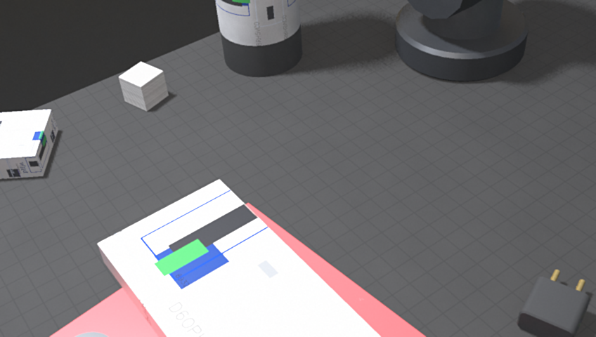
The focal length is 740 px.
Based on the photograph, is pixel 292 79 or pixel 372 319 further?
pixel 292 79

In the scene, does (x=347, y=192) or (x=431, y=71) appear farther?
(x=431, y=71)

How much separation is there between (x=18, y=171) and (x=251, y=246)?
10.12 inches

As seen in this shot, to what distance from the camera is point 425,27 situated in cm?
78.5

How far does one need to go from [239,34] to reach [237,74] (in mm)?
52

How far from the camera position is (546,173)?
25.96 inches

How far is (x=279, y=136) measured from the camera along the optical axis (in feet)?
2.361

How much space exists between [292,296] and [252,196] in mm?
141

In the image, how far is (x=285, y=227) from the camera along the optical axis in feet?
2.062

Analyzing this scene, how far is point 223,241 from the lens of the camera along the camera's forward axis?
586 mm

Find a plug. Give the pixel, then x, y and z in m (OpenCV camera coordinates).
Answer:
(553, 308), at (0.182, 0.100, 0.525)

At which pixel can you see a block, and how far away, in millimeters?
(143,86), 743 millimeters

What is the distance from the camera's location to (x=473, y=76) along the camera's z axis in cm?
75.8

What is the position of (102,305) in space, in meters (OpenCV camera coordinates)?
(-0.153, 0.107, 0.578)

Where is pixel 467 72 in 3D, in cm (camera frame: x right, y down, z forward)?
(17.3, -9.8, 75.5)

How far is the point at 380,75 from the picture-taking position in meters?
0.785

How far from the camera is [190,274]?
56.3 cm

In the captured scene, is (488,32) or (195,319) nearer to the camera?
(195,319)

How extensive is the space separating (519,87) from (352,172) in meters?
0.212
